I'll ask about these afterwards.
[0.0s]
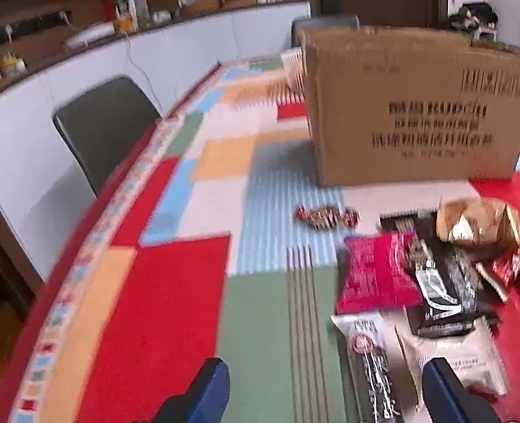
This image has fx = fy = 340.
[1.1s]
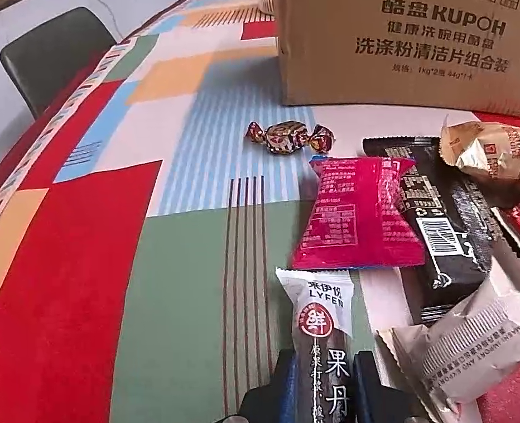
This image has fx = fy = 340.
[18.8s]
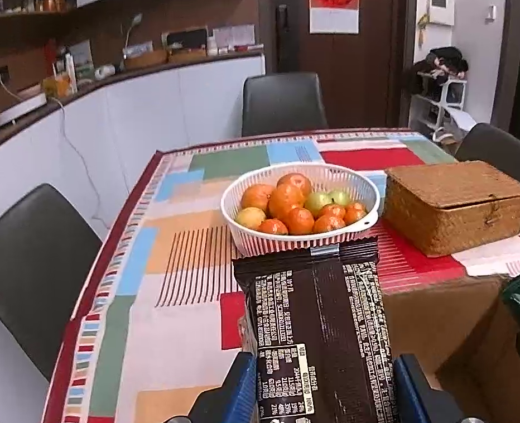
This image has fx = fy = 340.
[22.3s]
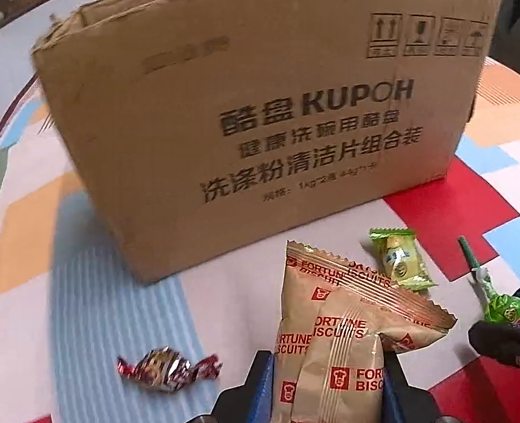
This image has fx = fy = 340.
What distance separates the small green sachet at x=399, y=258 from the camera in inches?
7.0 inches
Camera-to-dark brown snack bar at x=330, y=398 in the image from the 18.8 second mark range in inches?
3.8 inches
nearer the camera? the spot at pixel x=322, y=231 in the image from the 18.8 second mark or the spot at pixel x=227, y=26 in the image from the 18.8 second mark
the spot at pixel x=322, y=231 in the image from the 18.8 second mark
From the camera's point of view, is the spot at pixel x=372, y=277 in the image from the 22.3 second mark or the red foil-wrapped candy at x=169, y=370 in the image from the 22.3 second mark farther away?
the red foil-wrapped candy at x=169, y=370 in the image from the 22.3 second mark
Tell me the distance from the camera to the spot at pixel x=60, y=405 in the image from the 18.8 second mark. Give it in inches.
13.0 inches
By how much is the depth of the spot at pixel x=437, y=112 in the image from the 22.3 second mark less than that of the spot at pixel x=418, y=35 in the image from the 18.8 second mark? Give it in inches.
68.2 inches
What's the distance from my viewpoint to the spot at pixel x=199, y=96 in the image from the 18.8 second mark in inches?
71.2 inches
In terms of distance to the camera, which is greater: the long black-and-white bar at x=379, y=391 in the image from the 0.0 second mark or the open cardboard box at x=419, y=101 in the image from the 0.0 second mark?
the open cardboard box
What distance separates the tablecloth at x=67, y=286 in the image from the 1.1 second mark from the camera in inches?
6.5 inches
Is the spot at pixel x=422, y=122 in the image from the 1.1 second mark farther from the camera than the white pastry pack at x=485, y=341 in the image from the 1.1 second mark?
yes
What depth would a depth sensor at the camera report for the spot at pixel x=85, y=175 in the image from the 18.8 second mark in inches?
57.9 inches
